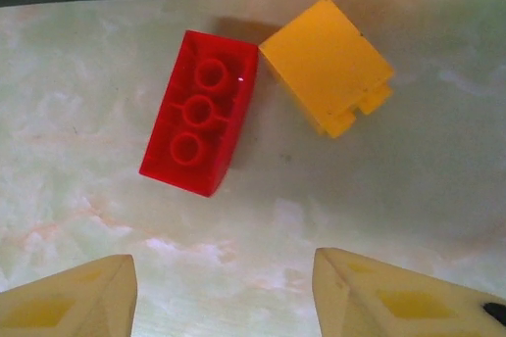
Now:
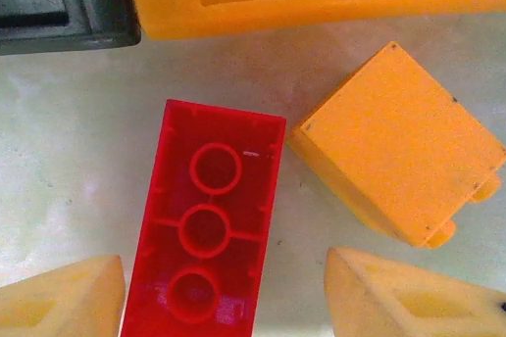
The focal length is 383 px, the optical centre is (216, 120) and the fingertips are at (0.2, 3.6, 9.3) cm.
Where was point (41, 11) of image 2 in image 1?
out of view
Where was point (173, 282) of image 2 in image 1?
[176, 139]
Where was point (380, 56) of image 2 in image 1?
[317, 5]
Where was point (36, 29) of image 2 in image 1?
out of view
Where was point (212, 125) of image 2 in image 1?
[211, 47]
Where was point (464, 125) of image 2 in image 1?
[365, 52]
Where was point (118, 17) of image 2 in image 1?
out of view
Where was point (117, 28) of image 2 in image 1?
out of view
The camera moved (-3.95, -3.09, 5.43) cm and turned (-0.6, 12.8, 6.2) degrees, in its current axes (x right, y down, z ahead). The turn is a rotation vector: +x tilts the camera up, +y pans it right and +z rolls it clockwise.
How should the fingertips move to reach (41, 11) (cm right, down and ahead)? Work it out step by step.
In image 1: out of view, so can't triangulate
Depth by eye ~ 9.2 cm
Right of the camera = (x - centre x) * depth / focal length = (41 - 216) * 9.2 / 383 = -4.2 cm
Down from the camera = (y - centre y) * depth / focal length = (11 - 120) * 9.2 / 383 = -2.6 cm
Offset = (right, down, depth) - fingertips = (-4.2, -2.6, 9.2) - (0.2, 3.6, 9.3) = (-4.4, -6.2, -0.1) cm
Between the fingers? no
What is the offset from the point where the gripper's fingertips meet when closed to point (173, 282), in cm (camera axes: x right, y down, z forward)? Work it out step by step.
In image 1: (176, 139)
Lens distortion: small
Without the rotation = (176, 139) rotated by (0.6, -12.8, -6.2) degrees = (88, 145)
Parallax in y = 145 - 282 = -137 px
Pixels from centre = 145 - 120 = 25 px
Depth = (focal length * move down - pixels from centre * move ahead) / parallax = (383 * (-3.09) - 25 * 5.43) / (-137) = (-1183.47 - 135.75) / (-137) = -1319.22 / (-137) = 9.6 cm
Right of the camera = (x - centre x) * depth / focal length = (173 - 216) * 9.6 / 383 = -1.1 cm
Down from the camera = (y - centre y) * depth / focal length = (282 - 120) * 9.6 / 383 = 4.1 cm
Offset = (right, down, depth) - fingertips = (-1.1, 4.1, 9.6) - (0.2, 3.6, 9.3) = (-1.3, 0.5, 0.3) cm
Between the fingers? yes
